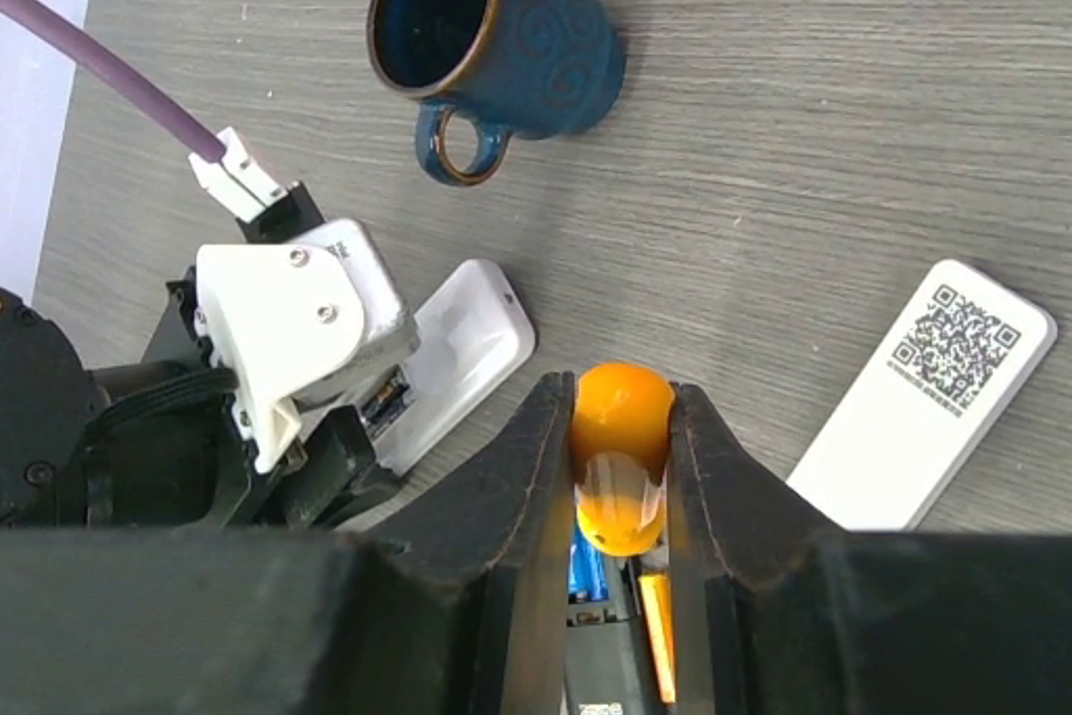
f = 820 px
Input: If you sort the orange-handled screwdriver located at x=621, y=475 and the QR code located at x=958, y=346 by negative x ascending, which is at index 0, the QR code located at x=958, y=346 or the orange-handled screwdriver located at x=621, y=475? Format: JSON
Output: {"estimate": "the QR code"}
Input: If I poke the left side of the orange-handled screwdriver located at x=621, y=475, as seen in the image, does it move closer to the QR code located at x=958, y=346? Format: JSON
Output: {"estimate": "yes"}
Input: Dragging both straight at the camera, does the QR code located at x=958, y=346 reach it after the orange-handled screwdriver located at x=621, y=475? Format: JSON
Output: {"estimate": "yes"}
